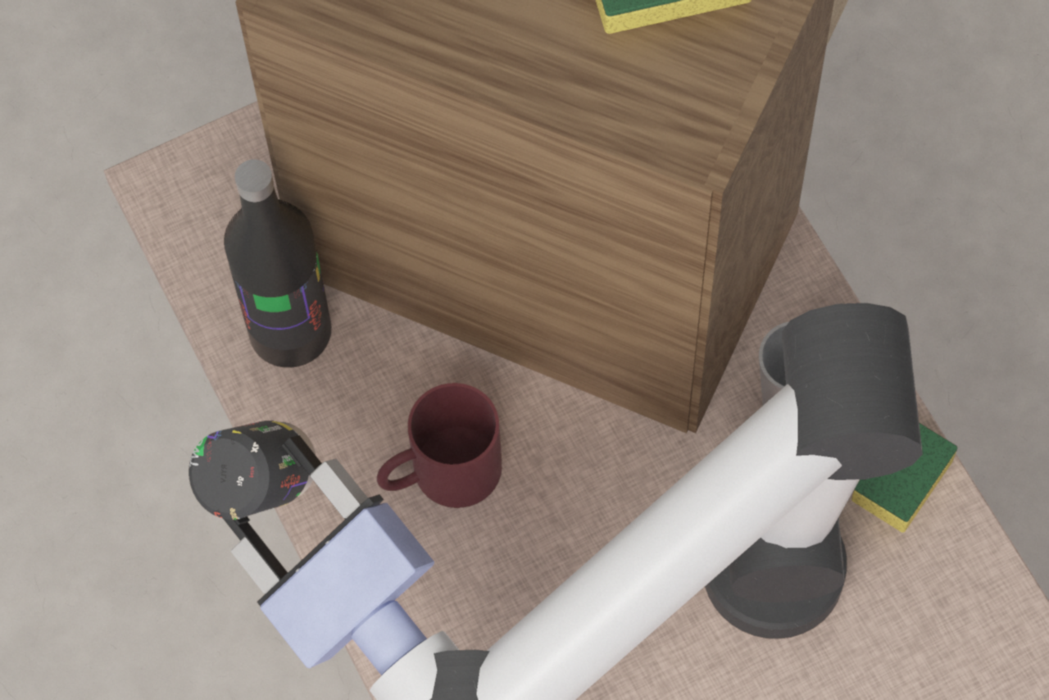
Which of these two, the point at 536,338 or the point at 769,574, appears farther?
the point at 536,338

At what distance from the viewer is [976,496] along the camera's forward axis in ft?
7.600

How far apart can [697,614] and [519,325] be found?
296 millimetres

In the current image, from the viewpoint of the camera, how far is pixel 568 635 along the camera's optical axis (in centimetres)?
192.7

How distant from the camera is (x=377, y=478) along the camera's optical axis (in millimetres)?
2267

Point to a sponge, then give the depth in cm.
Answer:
(907,484), 228.7 cm

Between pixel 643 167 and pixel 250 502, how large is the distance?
38.7 centimetres

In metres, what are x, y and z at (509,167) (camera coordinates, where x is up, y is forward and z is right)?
(0.141, 2.029, -0.012)

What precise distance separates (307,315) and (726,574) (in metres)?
0.428

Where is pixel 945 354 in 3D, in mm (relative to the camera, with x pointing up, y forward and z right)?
(-6, 3237, 519)

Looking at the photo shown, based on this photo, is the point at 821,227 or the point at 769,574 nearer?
the point at 769,574

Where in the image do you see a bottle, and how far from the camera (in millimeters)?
[276,272], 2204 millimeters

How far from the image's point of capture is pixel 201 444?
1.986 m

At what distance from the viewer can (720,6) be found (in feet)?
6.489

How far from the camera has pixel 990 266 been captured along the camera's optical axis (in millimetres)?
3284

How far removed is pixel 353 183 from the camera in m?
2.183

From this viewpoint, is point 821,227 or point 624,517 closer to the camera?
point 624,517

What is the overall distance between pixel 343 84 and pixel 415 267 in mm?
292

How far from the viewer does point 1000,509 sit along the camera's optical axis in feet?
10.345
